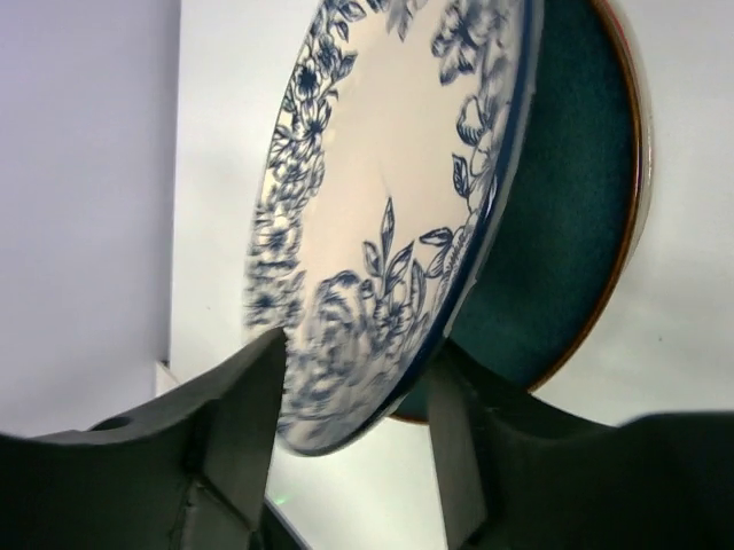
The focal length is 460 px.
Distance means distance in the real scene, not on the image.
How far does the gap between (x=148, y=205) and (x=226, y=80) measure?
0.671 feet

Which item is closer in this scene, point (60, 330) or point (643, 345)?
point (643, 345)

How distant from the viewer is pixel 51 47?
0.431 meters

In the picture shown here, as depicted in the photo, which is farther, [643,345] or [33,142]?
[33,142]

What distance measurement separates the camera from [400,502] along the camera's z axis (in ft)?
0.939

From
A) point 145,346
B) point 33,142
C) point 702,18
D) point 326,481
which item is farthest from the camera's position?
point 145,346

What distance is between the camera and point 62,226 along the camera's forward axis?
1.604 ft

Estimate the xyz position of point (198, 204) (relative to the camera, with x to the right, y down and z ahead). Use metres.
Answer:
(-0.184, -0.080, 0.487)

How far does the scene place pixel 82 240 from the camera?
1.659ft

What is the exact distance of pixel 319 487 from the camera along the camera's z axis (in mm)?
354

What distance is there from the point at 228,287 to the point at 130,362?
25.0 centimetres

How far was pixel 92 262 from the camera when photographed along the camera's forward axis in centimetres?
52.1

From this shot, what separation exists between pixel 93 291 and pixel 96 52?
263 mm

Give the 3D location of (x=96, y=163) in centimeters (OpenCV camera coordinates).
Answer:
(-29.6, -12.5, 48.8)

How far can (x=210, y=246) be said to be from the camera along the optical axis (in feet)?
1.553

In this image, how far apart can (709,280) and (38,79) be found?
1.814ft

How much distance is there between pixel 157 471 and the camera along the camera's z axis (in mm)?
59

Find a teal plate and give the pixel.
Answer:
[562, 206]
